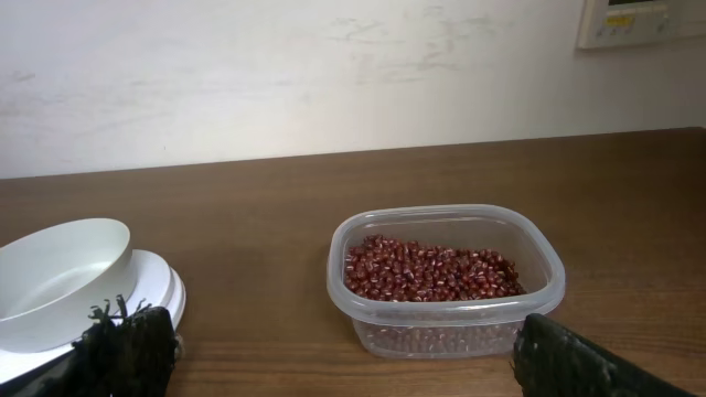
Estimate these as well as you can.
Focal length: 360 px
To line the gripper up with the small round white bowl near [67, 270], it needs to move 26cm left.
Along the tool axis, the small round white bowl near [67, 270] sits beyond the tool tip by 20cm.
